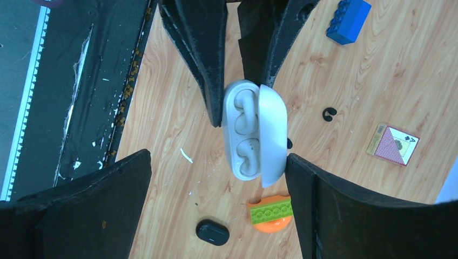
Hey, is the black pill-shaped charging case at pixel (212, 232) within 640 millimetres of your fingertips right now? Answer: Yes.
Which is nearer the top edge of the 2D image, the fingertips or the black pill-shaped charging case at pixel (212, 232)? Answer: The fingertips.
